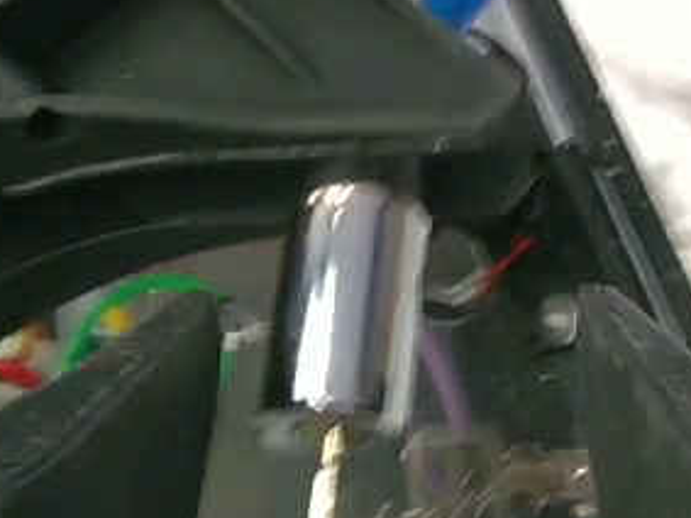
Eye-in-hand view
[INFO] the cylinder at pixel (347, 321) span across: 2.2 cm
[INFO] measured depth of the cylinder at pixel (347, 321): 15.0 cm
